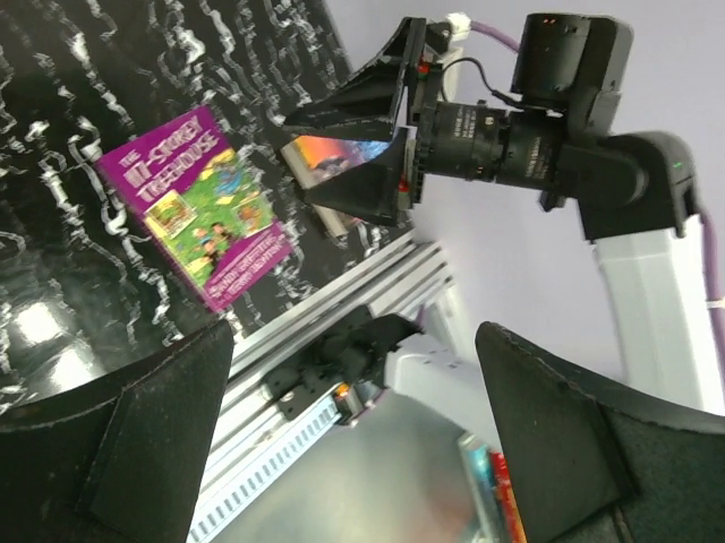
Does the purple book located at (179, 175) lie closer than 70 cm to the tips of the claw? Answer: yes
